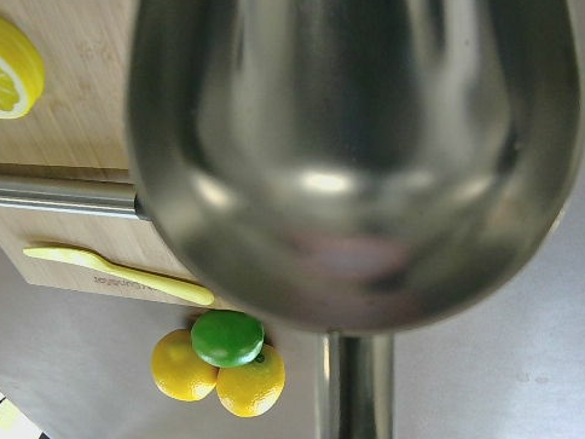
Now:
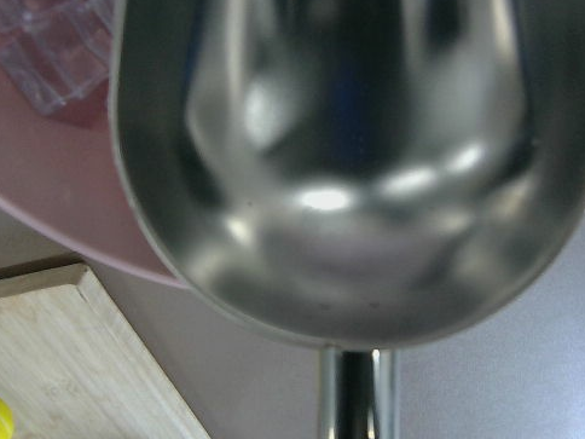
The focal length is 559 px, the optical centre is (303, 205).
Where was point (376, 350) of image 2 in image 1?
moved
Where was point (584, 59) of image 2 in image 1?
moved
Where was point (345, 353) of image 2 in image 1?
moved
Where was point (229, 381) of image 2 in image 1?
hidden
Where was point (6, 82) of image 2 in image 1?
out of view
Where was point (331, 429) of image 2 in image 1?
moved
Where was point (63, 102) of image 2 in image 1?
out of view
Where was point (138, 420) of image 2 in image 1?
hidden
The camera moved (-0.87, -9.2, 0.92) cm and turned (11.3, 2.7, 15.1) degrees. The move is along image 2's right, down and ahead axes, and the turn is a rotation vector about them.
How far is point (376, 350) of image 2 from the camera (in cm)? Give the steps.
Match in image 1: it moved, so can't triangulate
Depth by eye ≈ 11.4 cm
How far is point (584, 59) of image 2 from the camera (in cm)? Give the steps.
Match in image 1: it moved, so can't triangulate
Depth by eye ≈ 11.5 cm
